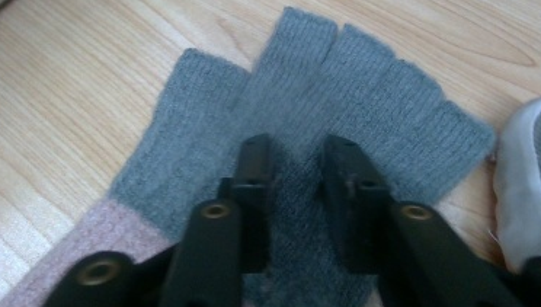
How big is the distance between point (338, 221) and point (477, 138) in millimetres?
56

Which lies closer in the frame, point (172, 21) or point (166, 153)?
point (166, 153)

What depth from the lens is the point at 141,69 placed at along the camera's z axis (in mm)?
130

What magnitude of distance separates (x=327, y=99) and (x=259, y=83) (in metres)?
0.023

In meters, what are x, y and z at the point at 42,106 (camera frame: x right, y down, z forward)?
(-0.091, -0.019, 0.124)

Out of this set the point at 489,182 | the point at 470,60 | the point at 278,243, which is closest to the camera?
the point at 278,243

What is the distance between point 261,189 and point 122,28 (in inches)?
4.33

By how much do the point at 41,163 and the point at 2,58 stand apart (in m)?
0.054

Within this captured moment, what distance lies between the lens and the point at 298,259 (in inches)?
3.43

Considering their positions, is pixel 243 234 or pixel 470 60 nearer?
pixel 243 234

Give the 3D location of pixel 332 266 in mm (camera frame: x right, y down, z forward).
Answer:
(17, 31, 87)

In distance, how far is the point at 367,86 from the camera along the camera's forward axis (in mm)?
103

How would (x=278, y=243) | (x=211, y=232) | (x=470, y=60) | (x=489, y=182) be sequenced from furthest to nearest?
(x=470, y=60), (x=489, y=182), (x=278, y=243), (x=211, y=232)

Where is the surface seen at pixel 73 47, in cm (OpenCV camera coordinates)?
(-8.5, -4.6, 13.3)

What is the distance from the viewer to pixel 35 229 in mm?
109

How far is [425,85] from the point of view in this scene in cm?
10.3

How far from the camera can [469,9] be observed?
143mm

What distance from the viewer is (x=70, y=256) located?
10.6cm

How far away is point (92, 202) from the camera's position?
0.368 ft

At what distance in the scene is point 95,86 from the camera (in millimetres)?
127

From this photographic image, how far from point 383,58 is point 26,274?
5.51 inches

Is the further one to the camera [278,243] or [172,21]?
[172,21]

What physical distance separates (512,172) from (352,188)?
6.7 centimetres
